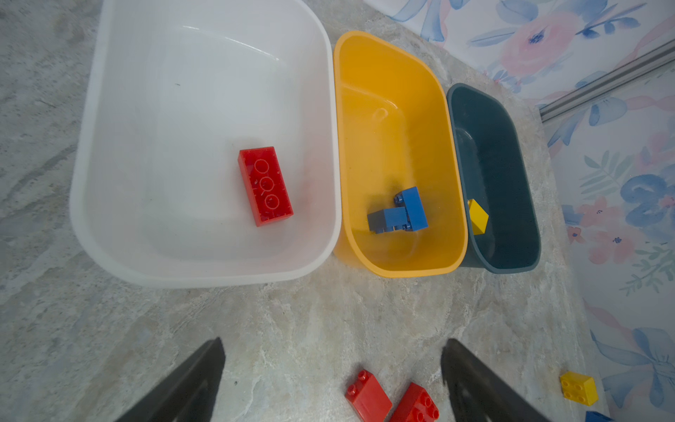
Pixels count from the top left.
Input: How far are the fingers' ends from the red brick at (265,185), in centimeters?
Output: 15.6 cm.
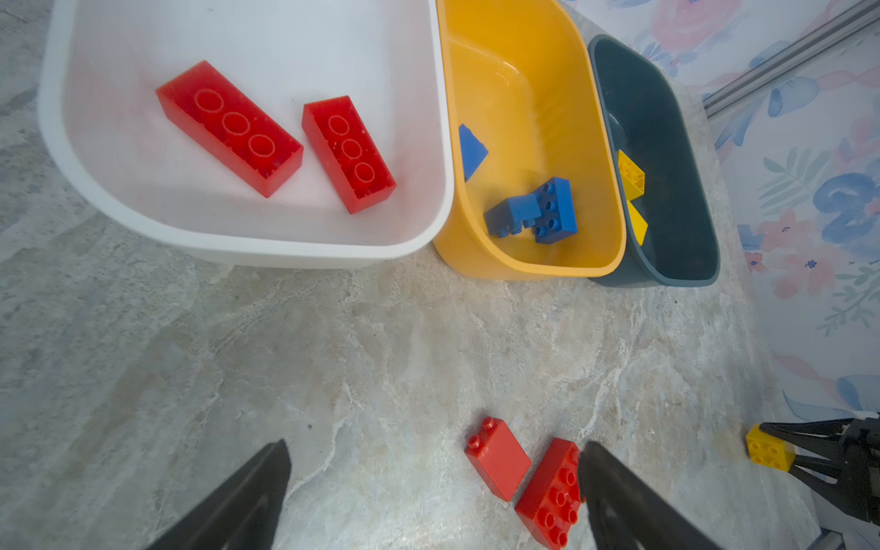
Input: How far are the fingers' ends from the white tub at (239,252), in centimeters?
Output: 10.2 cm.
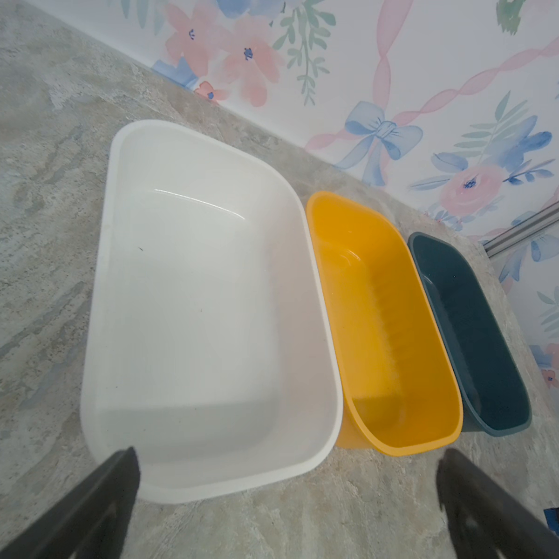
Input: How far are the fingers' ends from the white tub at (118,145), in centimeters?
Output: 21.4 cm.
